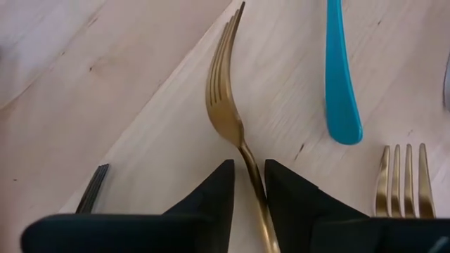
- Turning the picture 90 degrees anticlockwise into portrait, which half would hold the teal handle, the top or bottom?
(A) top
(B) bottom
- (A) top
- Ignoring the half of the frame that the teal handle is missing from, which half remains to look at, left or right?
(A) left
(B) right
- (B) right
